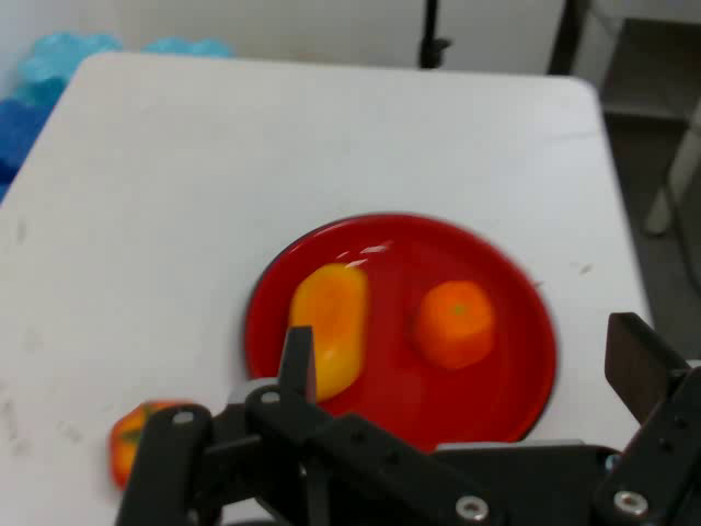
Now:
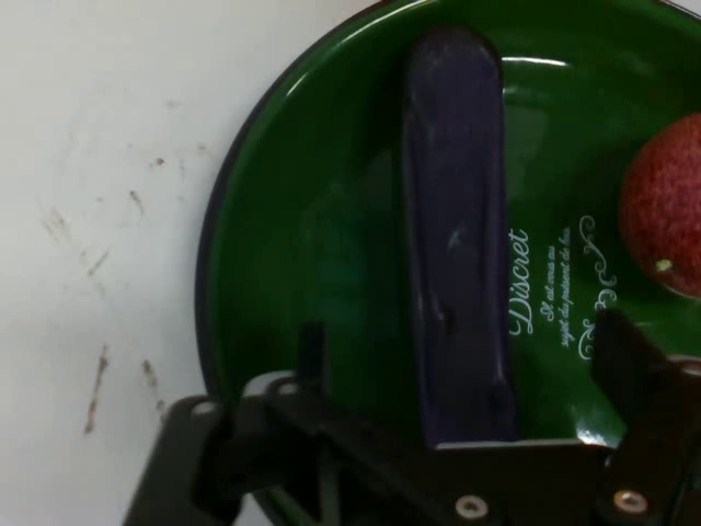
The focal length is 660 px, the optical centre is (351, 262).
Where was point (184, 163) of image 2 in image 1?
out of view
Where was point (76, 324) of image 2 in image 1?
out of view
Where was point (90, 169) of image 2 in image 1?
out of view
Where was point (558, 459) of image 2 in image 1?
on the gripper
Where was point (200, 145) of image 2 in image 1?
out of view
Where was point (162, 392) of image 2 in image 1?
out of view
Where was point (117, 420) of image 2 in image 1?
out of view
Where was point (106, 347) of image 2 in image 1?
out of view
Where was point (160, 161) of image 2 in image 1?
out of view
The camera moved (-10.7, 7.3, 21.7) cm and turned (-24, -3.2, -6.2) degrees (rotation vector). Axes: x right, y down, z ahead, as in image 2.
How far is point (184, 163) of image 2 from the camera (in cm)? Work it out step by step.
Same point in image 1: out of view, so can't triangulate
Depth by eye ≈ 24.4 cm
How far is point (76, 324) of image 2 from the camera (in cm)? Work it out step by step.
Same point in image 1: out of view, so can't triangulate
Depth by eye ≈ 22.9 cm
